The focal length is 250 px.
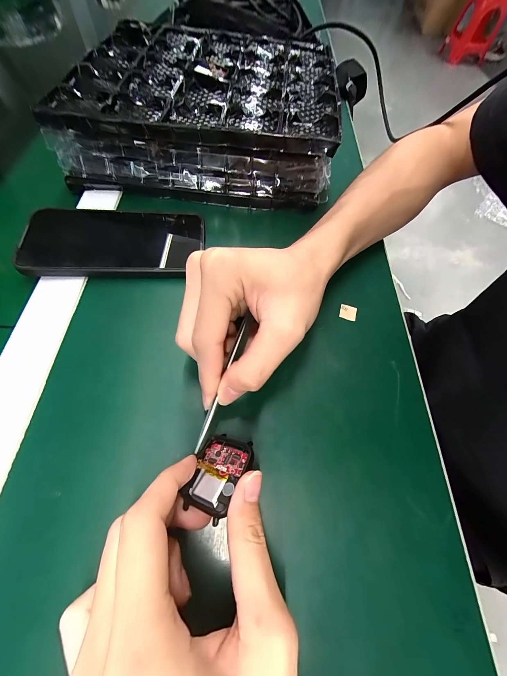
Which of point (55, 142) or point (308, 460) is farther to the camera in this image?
point (55, 142)

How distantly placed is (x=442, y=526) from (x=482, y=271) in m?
1.511

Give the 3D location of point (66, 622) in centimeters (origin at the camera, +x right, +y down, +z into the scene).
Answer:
(-9.0, 13.7, 12.2)

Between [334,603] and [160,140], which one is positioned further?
[160,140]

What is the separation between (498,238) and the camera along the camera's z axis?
1.391 metres

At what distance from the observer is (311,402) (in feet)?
0.667

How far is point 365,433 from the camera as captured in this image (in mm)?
193

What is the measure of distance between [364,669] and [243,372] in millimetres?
174

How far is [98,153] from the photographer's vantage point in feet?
0.863

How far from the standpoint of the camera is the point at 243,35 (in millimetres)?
340

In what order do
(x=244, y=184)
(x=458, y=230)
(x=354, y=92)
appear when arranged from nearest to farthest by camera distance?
(x=244, y=184) → (x=354, y=92) → (x=458, y=230)

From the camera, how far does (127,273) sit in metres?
0.233

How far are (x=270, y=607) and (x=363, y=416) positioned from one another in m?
0.130

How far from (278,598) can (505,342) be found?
0.327m

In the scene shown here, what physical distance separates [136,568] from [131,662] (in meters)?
0.025

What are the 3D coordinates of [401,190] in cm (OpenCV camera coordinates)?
(14.3, -14.3, 24.7)

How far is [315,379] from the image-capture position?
209mm

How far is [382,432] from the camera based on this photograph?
0.193m

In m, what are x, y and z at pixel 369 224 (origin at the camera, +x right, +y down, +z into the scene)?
(0.104, -0.102, 0.229)

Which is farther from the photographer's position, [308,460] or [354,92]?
[354,92]

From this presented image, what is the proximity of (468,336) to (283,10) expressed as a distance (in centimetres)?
53.0

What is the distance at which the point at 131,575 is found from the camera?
0.101 metres

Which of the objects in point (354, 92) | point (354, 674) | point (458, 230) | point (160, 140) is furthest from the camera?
point (458, 230)
